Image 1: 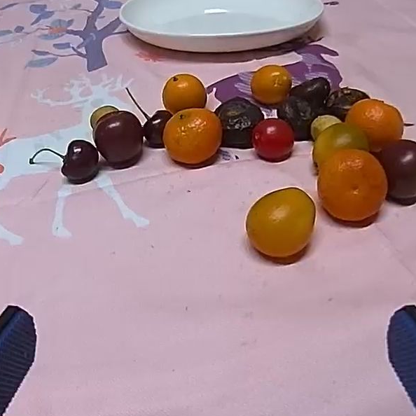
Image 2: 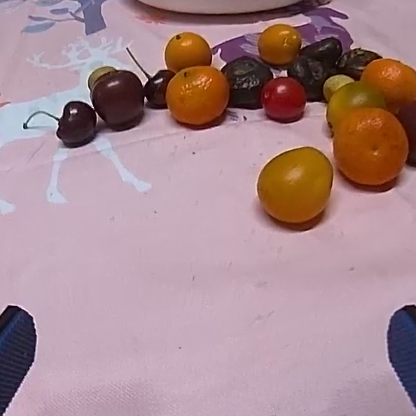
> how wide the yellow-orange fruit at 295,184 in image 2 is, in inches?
1.5 inches
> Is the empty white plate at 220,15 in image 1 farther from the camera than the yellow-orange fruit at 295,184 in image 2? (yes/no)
yes
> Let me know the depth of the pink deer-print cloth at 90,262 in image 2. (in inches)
8.4 inches
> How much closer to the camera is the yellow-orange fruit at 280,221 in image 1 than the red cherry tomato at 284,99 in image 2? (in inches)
1.9 inches
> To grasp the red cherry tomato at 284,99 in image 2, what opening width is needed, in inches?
1.2 inches
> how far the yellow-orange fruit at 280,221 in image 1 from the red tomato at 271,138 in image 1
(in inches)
3.6 inches
